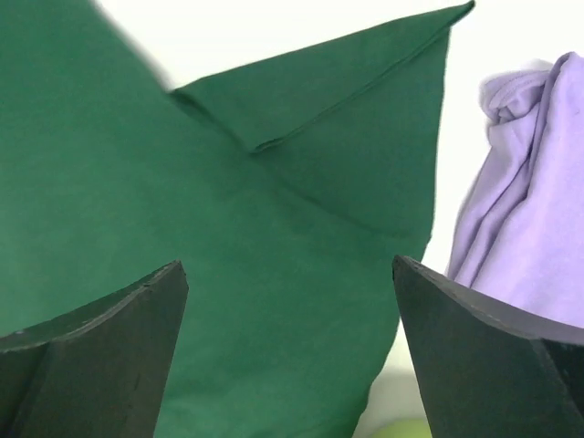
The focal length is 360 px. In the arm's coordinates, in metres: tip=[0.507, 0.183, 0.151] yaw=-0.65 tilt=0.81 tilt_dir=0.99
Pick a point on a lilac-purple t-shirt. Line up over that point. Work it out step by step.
Lilac-purple t-shirt: pixel (529, 210)
Going straight down, the gripper lands at: (303, 233)
Gap right in the picture ≈ 0.157 m
Gap up in the picture ≈ 0.019 m
Picture right, in the arm's axes = (cos(yaw), sin(yaw)) = (cos(-0.65), sin(-0.65)) = (0.796, -0.605)
Picture up, in the arm's axes = (-sin(yaw), cos(yaw)) = (0.605, 0.796)
Move = gap right × picture right + gap up × picture up = 0.157 × (0.796, -0.605) + 0.019 × (0.605, 0.796) = (0.136, -0.080) m
New position = tip + move = (0.507, 0.183) + (0.136, -0.080) = (0.643, 0.103) m
Length of the move = √(0.136² + (-0.080)²) = 0.158 m
Lined up to begin with (within 0.02 m)? 0.158 ≥ 0.02, so no
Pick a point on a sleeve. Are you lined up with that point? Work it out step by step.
Sleeve: pixel (319, 92)
Going straight down, the gripper lands at: (303, 233)
Gap right in the picture ≈ 0.012 m
Gap up in the picture ≈ 0.105 m
Picture right, in the arm's axes = (cos(yaw), sin(yaw)) = (cos(-0.65), sin(-0.65)) = (0.796, -0.605)
Picture up, in the arm's axes = (-sin(yaw), cos(yaw)) = (0.605, 0.796)
Move = gap right × picture right + gap up × picture up = 0.012 × (0.796, -0.605) + 0.105 × (0.605, 0.796) = (0.073, 0.076) m
New position = tip + move = (0.507, 0.183) + (0.073, 0.076) = (0.580, 0.259) m
Length of the move = √(0.073² + 0.076²) = 0.105 m
Lined up (within 0.02 m)? 0.105 ≥ 0.02, so no
